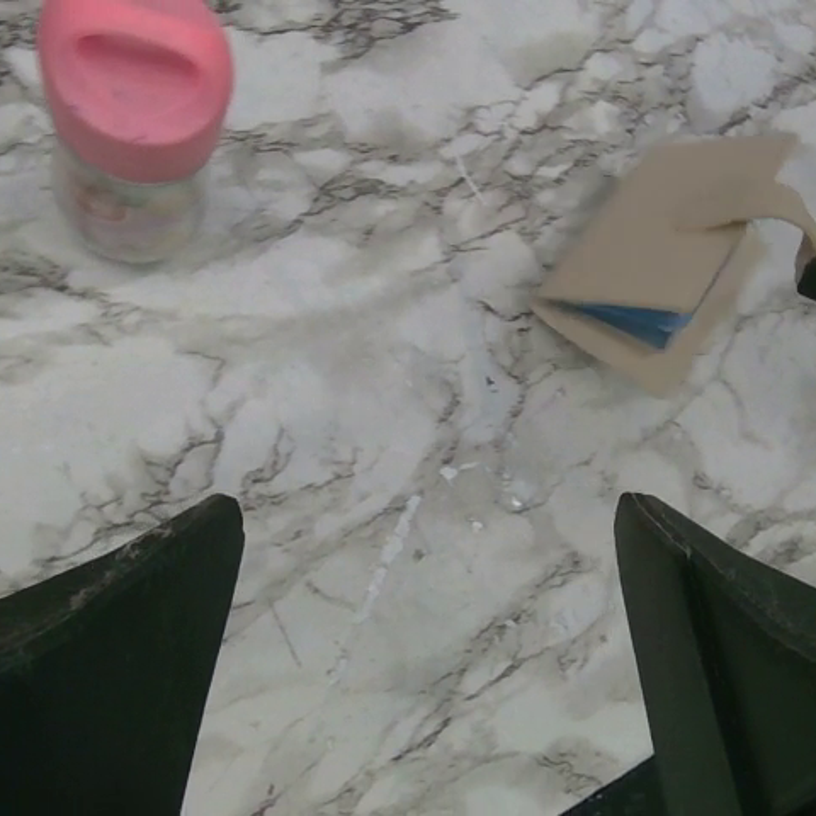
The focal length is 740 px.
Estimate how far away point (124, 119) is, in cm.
16.4
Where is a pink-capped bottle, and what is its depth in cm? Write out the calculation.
Position in the image: (135, 128)
Opposite edges: (55, 132), (220, 132)
Apparent span = 220 - 55 = 165 px
Actual span ~ 3.9 cm
Depth = focal length * actual span / apparent span = 740 * 3.9 / 165 = 17.5 cm
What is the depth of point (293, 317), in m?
0.30
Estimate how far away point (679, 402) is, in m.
0.39
